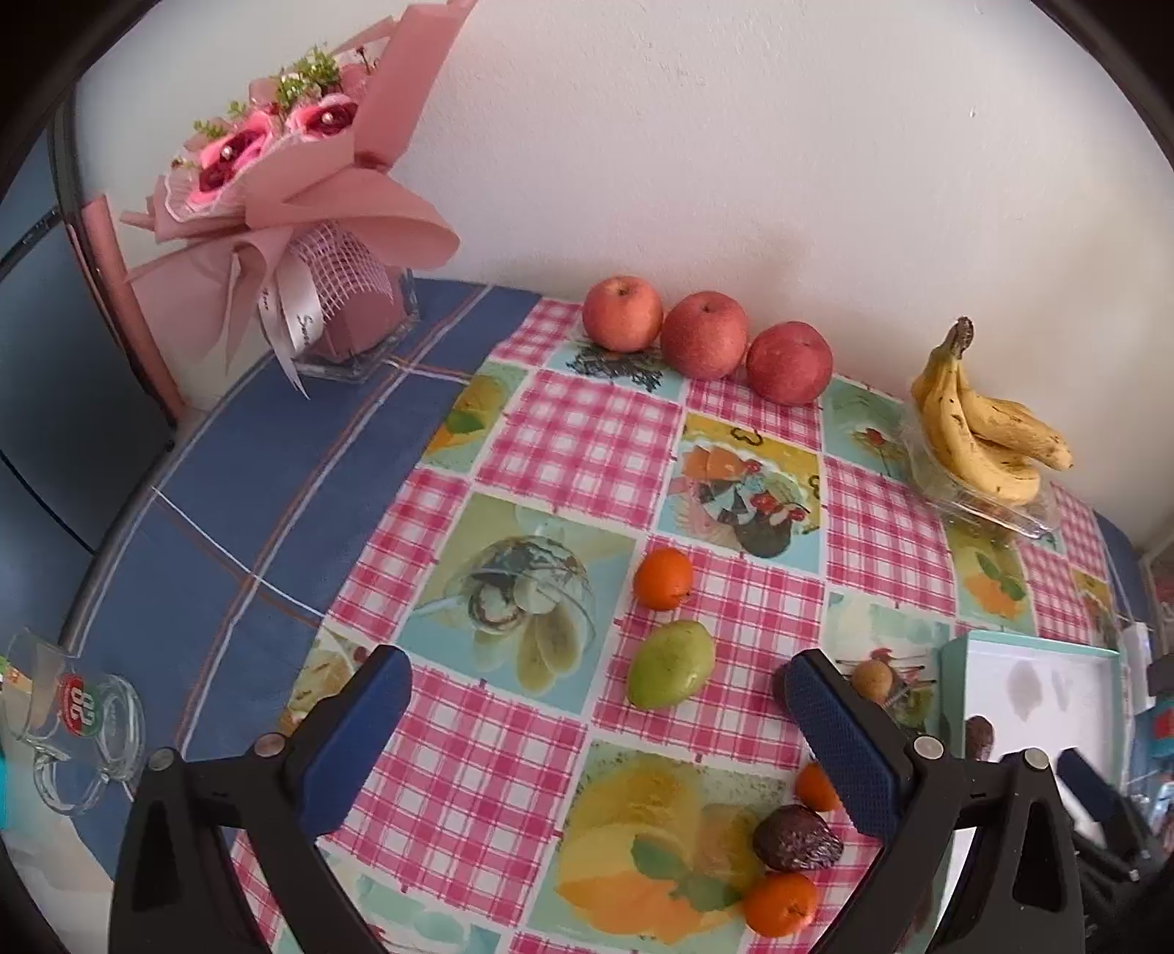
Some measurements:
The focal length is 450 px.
1. Width across the orange located at [662, 578], please. Measure in cm. Return JSON.
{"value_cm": 3.2}
2. Give me the direct distance from the green mango located at [669, 664] to the orange located at [662, 578]. Measure in cm. Return JSON.
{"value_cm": 4.7}
3. For this photo, is the counter located at [558, 432] or the dark avocado located at [795, 839] closer to the camera? Return JSON.
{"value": "dark avocado"}
4. How much distance separates the camera from the orange located at [662, 578]? Measure in cm. Return JSON.
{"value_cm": 23.4}
